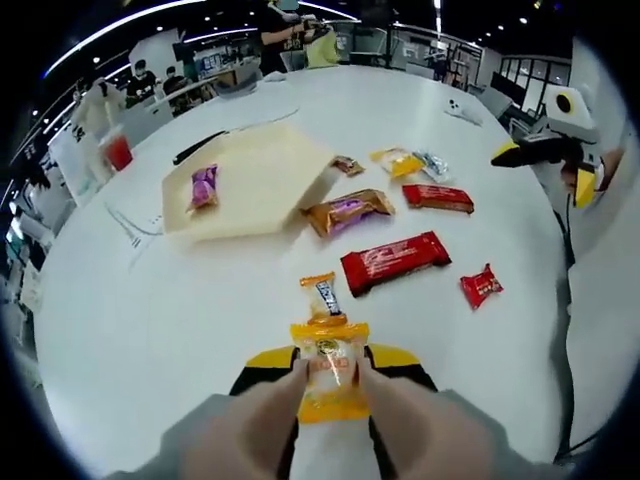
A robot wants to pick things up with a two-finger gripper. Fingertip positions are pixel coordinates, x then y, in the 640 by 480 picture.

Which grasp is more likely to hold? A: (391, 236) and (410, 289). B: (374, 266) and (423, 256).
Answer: A

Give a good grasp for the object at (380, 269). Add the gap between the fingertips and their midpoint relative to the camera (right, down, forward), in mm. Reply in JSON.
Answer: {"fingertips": [[388, 238], [412, 286]], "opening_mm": 49, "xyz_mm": [61, 11, 169]}

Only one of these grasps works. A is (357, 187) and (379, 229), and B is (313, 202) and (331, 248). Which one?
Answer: A

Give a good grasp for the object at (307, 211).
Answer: [[342, 194], [363, 232]]

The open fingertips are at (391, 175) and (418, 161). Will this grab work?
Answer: No

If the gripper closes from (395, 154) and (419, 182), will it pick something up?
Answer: Yes

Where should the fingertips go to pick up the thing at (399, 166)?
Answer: [[377, 178], [428, 170]]

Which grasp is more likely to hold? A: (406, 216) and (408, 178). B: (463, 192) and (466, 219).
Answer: B

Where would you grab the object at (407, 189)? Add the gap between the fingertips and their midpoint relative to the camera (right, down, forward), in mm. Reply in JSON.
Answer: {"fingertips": [[443, 185], [466, 221]], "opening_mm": 63, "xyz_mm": [152, -54, 215]}

